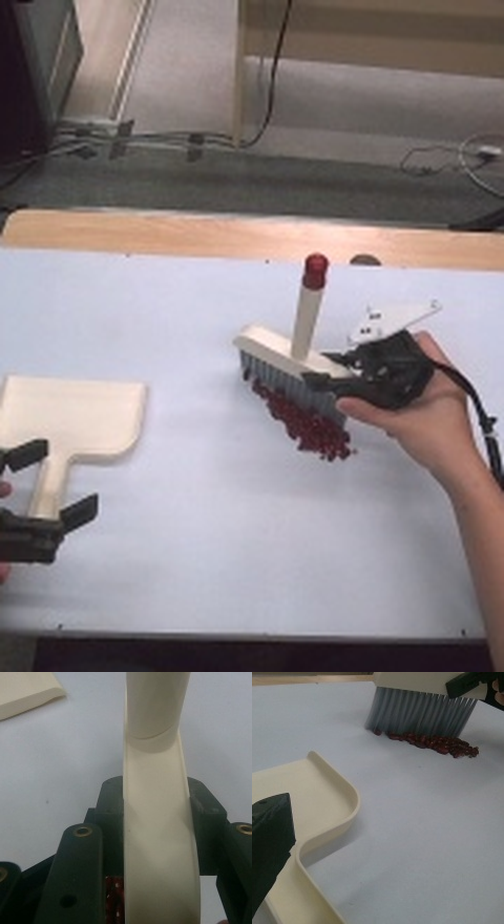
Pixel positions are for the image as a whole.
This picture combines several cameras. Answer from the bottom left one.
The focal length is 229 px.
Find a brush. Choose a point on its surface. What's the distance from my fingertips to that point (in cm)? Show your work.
Where the fingertips would meet: pixel (151, 811), depth: about 11.2 cm
Brush: pixel (159, 829), depth: about 8.2 cm
Forward = object depth - fingertip depth = 8.2 - 11.2 = -3.0 cm
Right of the fingertips: about 0.0 cm
Down from the fingertips: about 0.5 cm
Total distance = sqrt(forward^2 + right^2 + down^2) = sqrt((-3.0)^2 + 0.0^2 + 0.5^2) = 3.0 cm
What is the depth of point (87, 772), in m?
0.21
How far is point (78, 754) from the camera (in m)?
0.22
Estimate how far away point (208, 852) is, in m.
0.08
